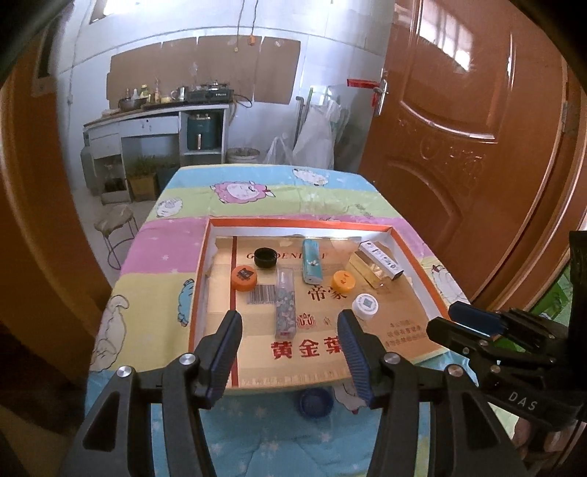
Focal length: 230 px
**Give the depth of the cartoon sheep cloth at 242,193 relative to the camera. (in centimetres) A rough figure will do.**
44 centimetres

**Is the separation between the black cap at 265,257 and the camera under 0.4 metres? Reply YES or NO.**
YES

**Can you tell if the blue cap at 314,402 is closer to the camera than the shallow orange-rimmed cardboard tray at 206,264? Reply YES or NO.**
YES

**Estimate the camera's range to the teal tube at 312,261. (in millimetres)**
288 millimetres

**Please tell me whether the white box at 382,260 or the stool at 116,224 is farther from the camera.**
the stool

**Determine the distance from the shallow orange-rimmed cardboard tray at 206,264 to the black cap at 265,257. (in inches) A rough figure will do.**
3 inches

